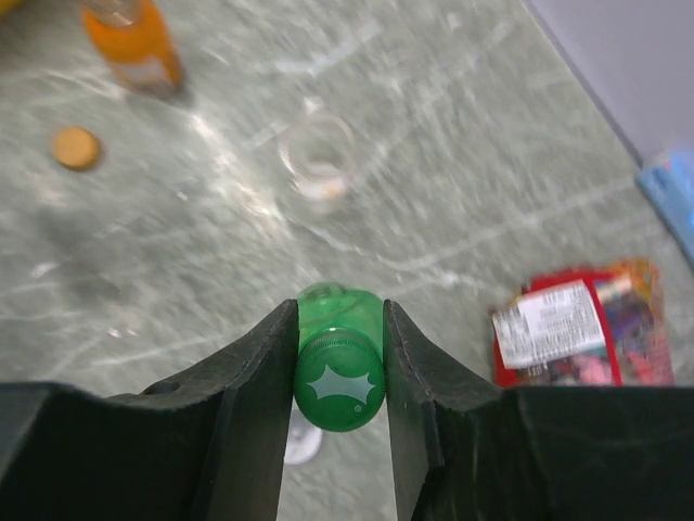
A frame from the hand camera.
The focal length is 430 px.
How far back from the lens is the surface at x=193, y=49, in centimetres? ~43.4 cm
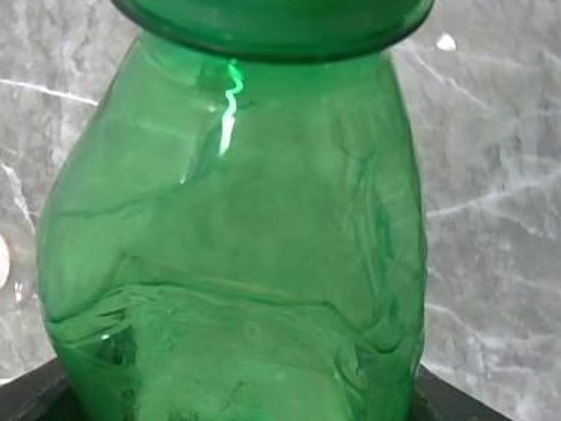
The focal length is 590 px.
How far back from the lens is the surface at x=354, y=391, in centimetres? ~8.4 cm
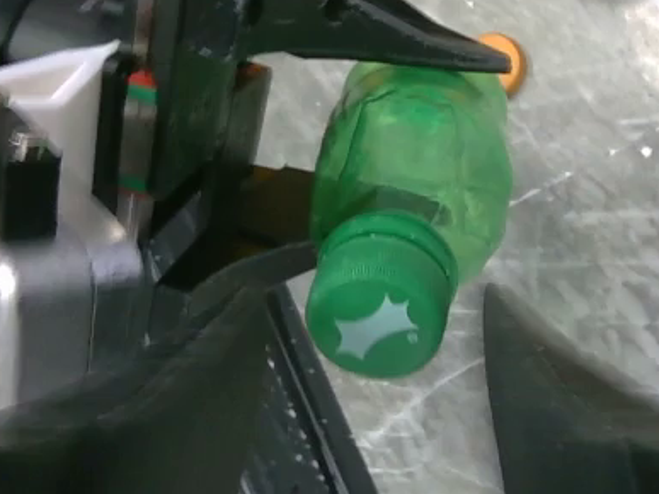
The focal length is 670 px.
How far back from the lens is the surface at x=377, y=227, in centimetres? ~14.2 cm
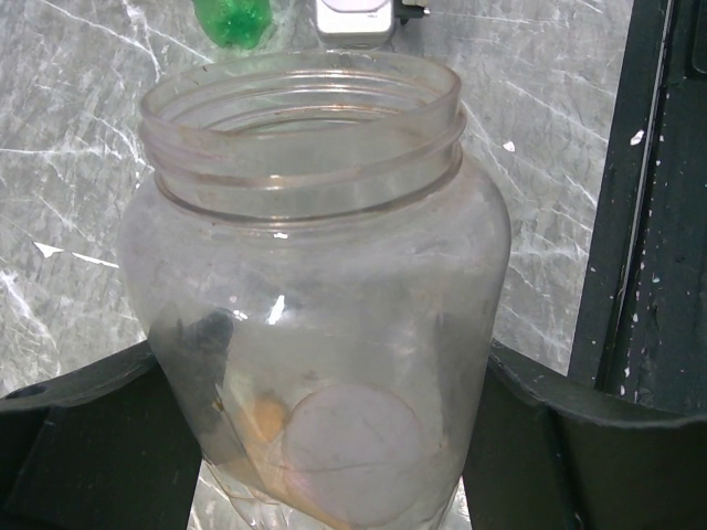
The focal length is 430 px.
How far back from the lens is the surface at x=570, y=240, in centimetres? ~31.9 cm
